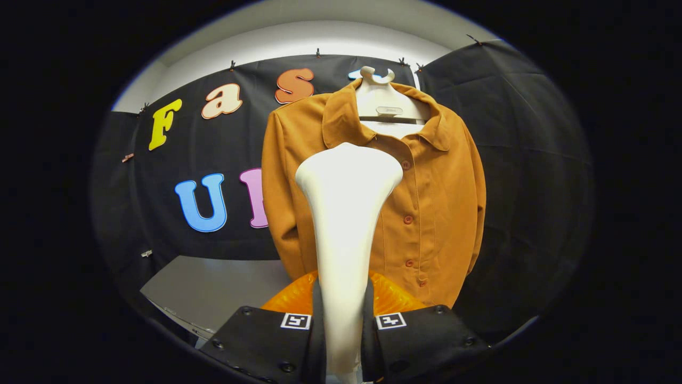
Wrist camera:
Which of the two, the point at (287, 205) or the point at (349, 286), is further from the camera? Answer in JSON. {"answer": "point at (287, 205)"}
How far are the point at (349, 286) and the point at (283, 213) from each other? Measure in inches. Answer in JSON. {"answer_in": 7.2}
What's the distance from my viewpoint to the point at (456, 181)? Measure in inches. Answer in JSON. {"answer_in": 11.4}
Depth to the point at (283, 213), please. Measure in inches. Answer in JSON. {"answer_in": 9.9}
Compute the depth of the point at (293, 251) in camera coordinates. Measure in inches. Answer in JSON. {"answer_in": 10.0}
Which one's nearer, the point at (488, 206) or the point at (400, 123)? Answer in JSON. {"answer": "point at (400, 123)"}
What is the true 3D distance from the point at (456, 181) to the point at (293, 251)? Measure in inches. Answer in JSON. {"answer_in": 13.0}
Kindly provide the distance between the point at (287, 205) and the point at (488, 206). Measure in inches. Answer in JSON. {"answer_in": 31.4}
